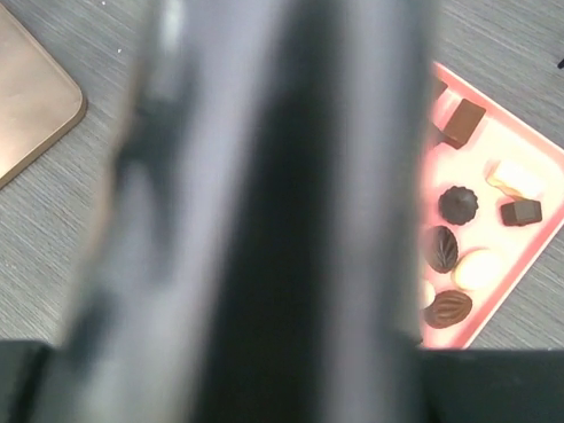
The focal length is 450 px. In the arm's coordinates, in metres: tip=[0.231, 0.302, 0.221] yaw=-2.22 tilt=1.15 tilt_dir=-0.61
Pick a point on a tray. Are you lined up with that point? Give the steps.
Tray: at (502, 136)
Going straight down, the gripper lands at: (273, 323)
Error right in the image ≈ 0.188 m
Error up in the image ≈ 0.148 m
Image right, in the arm's axes = (cos(yaw), sin(yaw)) = (cos(-2.22), sin(-2.22)) = (-0.605, -0.797)
Image up, in the arm's axes = (-sin(yaw), cos(yaw)) = (0.797, -0.605)
Move = error right · image right + error up · image up = 0.188 · (-0.605, -0.797) + 0.148 · (0.797, -0.605) = (0.004, -0.239) m
Goal = tip + move = (0.231, 0.302) + (0.004, -0.239) = (0.235, 0.063) m
Length of the move = √(0.004² + (-0.239)²) = 0.239 m
Lined up (within 0.02 m)? 0.239 ≥ 0.02, so no
